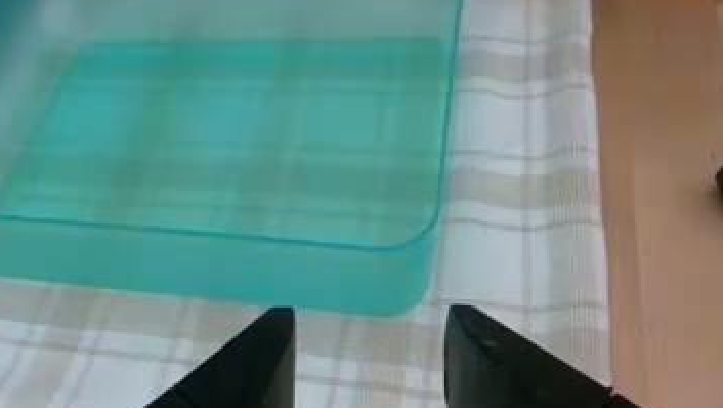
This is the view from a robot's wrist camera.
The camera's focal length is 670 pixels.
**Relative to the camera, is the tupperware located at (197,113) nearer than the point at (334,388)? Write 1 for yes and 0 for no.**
0

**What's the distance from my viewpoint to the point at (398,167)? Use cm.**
31.7

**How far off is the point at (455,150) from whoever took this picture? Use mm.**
318

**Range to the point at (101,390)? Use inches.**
10.6

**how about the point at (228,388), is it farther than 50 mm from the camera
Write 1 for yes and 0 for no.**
1

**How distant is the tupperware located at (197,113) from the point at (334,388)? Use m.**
0.173

